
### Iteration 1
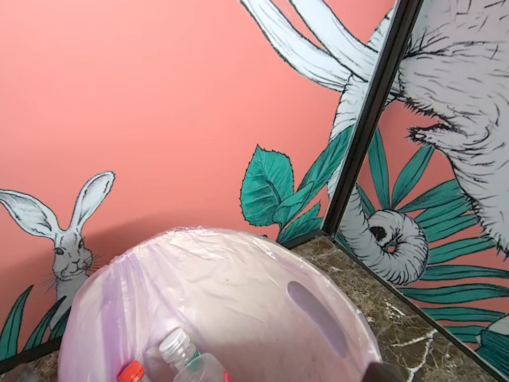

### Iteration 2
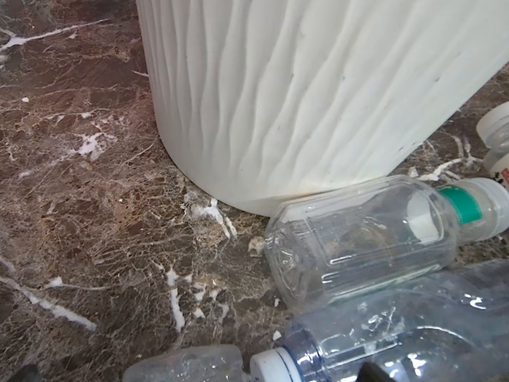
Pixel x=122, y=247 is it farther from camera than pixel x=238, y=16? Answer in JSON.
{"value": true}

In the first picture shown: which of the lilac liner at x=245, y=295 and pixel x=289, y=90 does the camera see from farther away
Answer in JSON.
{"value": "pixel x=289, y=90"}

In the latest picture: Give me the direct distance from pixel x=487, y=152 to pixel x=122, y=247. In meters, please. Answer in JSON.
{"value_m": 0.332}

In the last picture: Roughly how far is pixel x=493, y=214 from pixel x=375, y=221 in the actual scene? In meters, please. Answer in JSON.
{"value_m": 0.091}

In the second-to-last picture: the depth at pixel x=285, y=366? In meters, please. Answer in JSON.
{"value_m": 0.416}

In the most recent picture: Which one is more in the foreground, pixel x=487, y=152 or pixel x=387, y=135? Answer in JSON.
{"value": "pixel x=387, y=135"}

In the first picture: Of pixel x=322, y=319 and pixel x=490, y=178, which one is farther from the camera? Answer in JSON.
{"value": "pixel x=490, y=178"}

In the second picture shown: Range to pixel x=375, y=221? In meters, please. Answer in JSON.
{"value_m": 0.211}

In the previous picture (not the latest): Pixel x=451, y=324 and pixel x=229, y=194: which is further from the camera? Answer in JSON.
{"value": "pixel x=451, y=324"}

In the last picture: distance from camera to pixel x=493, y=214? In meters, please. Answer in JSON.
{"value_m": 0.248}

